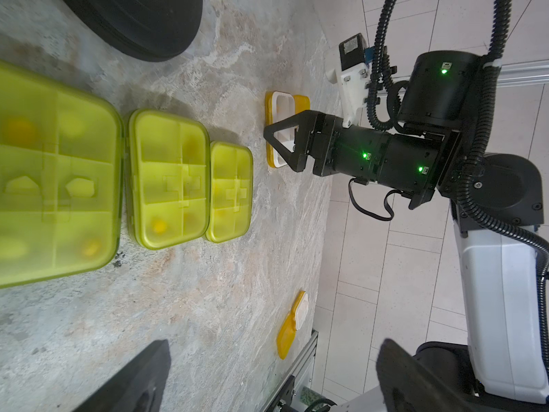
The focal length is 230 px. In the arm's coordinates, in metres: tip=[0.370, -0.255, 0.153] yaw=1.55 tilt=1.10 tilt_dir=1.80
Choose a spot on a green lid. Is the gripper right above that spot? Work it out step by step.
Green lid: pixel (38, 142)
Spot straight below the gripper: (96, 272)
Gap right in the picture ≈ -0.021 m
Gap up in the picture ≈ 0.079 m
Picture right, in the arm's axes = (cos(yaw), sin(yaw)) = (cos(1.55), sin(1.55)) = (0.021, 1.000)
Picture up, in the arm's axes = (-sin(yaw), cos(yaw)) = (-1.000, 0.021)
Move = gap right × picture right + gap up × picture up = -0.021 × (0.021, 1.000) + 0.079 × (-1.000, 0.021) = (-0.079, -0.019) m
New position = tip + move = (0.370, -0.255) + (-0.079, -0.019) = (0.291, -0.274) m
Length of the move = √((-0.079)² + (-0.019)²) = 0.081 m
Lined up (within 0.02 m)? 0.081 ≥ 0.02, so no
